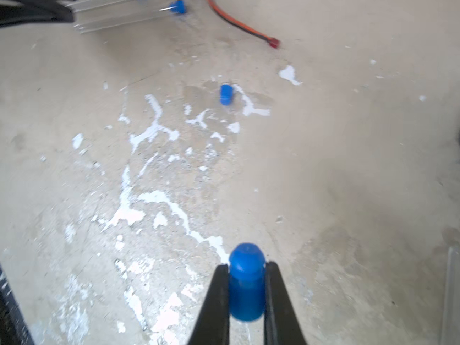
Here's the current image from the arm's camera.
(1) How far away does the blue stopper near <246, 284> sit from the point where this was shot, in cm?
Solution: Roughly 8.4 centimeters.
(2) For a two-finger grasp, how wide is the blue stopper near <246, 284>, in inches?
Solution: Roughly 0.5 inches.
